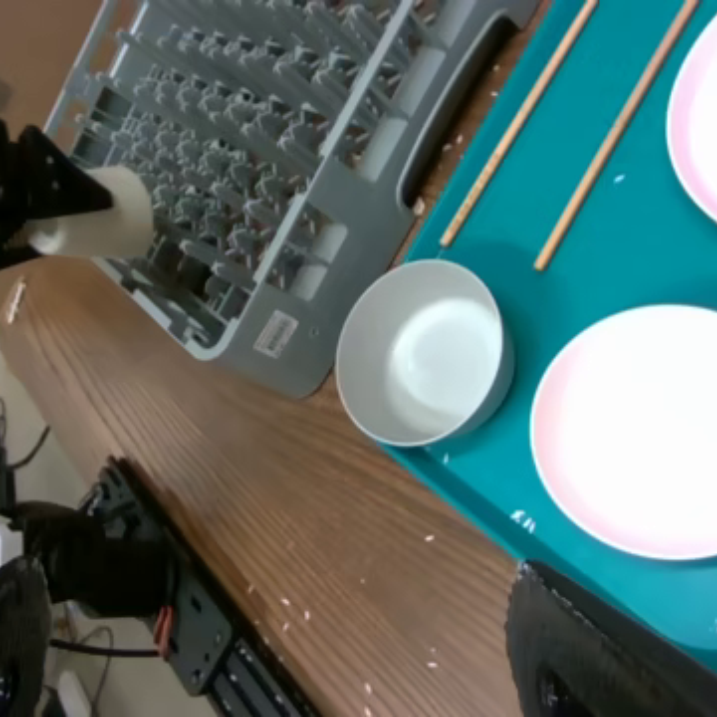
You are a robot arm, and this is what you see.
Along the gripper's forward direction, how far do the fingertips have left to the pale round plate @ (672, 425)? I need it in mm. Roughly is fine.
215 millimeters.

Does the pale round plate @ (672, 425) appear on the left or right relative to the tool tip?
Right.

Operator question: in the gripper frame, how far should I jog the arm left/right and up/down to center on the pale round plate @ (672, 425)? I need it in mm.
Right: 203 millimeters, then down: 98 millimeters.

